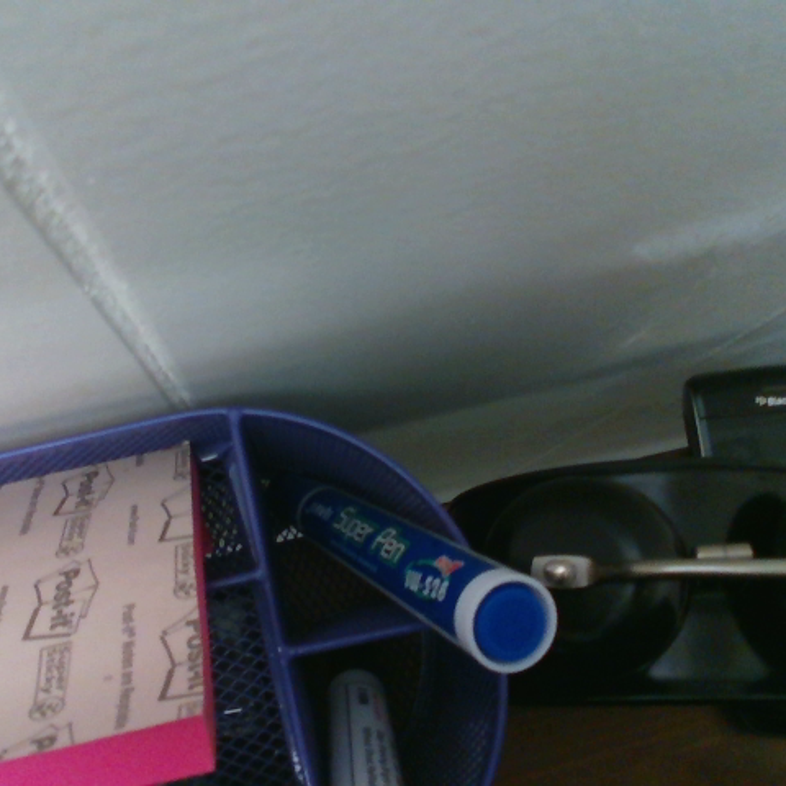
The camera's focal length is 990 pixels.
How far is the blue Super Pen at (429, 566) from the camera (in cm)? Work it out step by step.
Real span ≈ 1.8 cm
Endpoints: (401, 606), (449, 540)
Span in the image = √((449 - 401)² + (606 - 540)²) = 82 px
Depth = focal length × real span / span in the image = 990 × 1.8 / 82 = 21.7 cm
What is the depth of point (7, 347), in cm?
16.4
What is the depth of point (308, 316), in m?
0.185
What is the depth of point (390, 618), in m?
0.219
